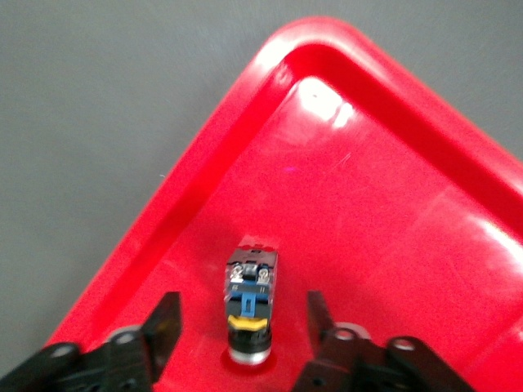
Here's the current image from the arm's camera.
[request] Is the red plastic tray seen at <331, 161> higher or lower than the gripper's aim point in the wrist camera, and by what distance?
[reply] 83 millimetres up
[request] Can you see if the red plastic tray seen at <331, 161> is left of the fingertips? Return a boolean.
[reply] false
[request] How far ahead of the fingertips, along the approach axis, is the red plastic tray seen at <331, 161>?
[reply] 54 millimetres
